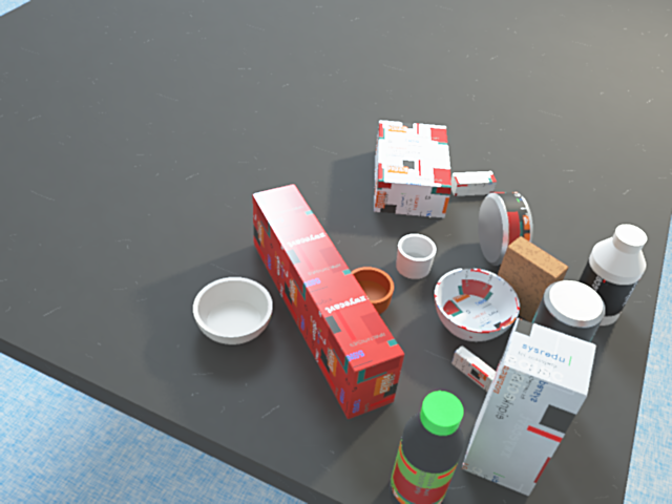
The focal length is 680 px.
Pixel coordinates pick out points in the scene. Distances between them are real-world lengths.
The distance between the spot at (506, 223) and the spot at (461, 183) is 5.8 inches.
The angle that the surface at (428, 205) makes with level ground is 90 degrees.
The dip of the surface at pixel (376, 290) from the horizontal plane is 1 degree.
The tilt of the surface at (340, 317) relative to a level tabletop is 0 degrees.
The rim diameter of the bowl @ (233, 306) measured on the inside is 2.9 inches.
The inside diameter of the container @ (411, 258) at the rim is 1.5 inches.
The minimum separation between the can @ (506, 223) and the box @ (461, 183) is 2.8 inches.
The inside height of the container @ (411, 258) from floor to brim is 1.0 inches.
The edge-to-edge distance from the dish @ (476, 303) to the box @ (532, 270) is 0.2 inches.
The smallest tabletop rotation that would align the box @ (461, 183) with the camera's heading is 78 degrees.
